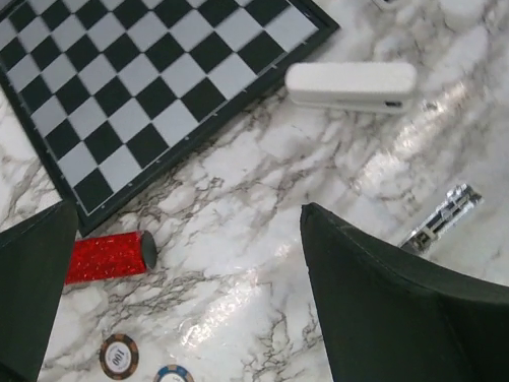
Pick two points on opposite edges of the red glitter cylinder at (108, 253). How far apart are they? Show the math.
Physical size ≈ 3.9 cm
Edges: (106, 236), (112, 278)
Apparent size = √((112 − 106)² + (278 − 236)²) = 42 px
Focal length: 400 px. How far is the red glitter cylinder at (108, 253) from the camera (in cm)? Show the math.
Depth = focal length × physical size / apparent size = 400 × 3.9 / 42 = 37.1 cm
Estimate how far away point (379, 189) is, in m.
0.340
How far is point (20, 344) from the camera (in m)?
0.104
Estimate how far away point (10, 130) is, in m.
0.476
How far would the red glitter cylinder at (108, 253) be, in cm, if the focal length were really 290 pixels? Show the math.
Depth = focal length × physical size / apparent size = 290 × 3.9 / 42 = 26.9 cm
